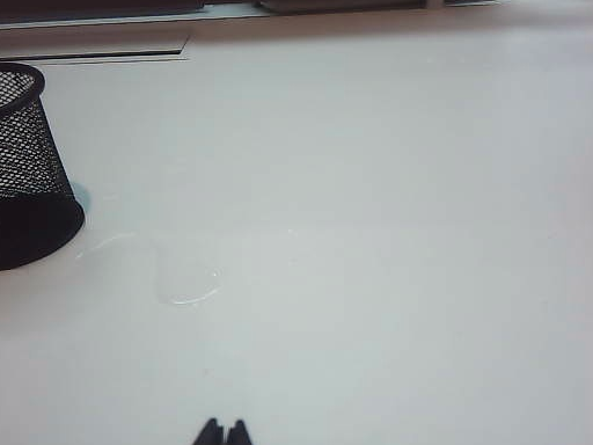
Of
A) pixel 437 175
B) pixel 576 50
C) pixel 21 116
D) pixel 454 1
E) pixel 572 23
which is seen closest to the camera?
pixel 21 116

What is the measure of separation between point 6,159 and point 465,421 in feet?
0.901

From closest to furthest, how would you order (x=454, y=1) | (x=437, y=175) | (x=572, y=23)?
(x=437, y=175) < (x=572, y=23) < (x=454, y=1)

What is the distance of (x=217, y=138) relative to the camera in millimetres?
448

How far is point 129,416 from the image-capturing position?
0.232 metres

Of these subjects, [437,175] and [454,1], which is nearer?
[437,175]

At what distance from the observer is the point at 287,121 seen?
47.0cm

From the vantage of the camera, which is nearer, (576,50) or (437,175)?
(437,175)

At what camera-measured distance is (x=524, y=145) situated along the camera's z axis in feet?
1.373

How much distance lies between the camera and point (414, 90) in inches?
20.15

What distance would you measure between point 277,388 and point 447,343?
0.087 meters

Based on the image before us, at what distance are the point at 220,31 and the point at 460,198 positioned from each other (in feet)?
1.468

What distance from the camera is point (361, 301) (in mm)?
286

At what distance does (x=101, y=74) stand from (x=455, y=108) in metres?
0.374

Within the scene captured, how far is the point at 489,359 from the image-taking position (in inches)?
9.96

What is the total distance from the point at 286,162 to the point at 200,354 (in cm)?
19.3

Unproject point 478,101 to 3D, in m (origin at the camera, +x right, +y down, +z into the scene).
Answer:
(0.164, -0.109, 0.487)

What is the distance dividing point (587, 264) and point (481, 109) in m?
0.208

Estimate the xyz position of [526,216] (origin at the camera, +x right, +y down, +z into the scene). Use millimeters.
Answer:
(147, -4, 345)

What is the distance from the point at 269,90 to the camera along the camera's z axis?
525 mm

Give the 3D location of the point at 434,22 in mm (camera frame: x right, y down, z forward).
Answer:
(174, -251, 681)

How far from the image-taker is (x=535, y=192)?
366mm

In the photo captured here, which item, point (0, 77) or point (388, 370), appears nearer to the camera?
point (388, 370)
